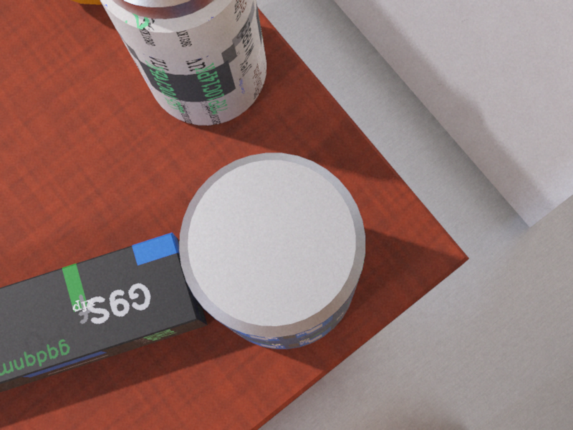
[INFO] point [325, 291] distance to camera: 35.4cm
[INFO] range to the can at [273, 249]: 35.8cm
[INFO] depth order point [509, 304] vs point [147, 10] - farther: point [509, 304]
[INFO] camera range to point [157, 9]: 33.9cm
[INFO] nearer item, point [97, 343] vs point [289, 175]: point [289, 175]
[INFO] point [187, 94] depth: 42.7cm
